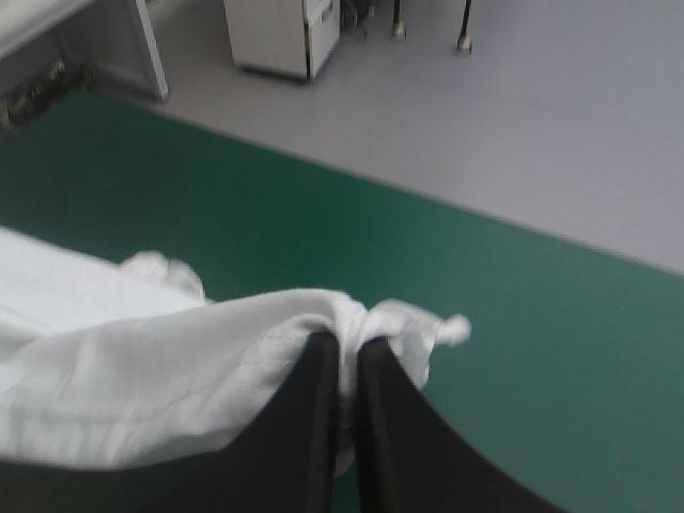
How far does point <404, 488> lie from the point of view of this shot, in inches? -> 2.5 in
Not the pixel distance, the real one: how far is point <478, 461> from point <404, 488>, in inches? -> 0.5 in
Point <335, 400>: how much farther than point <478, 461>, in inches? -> 1.0 in
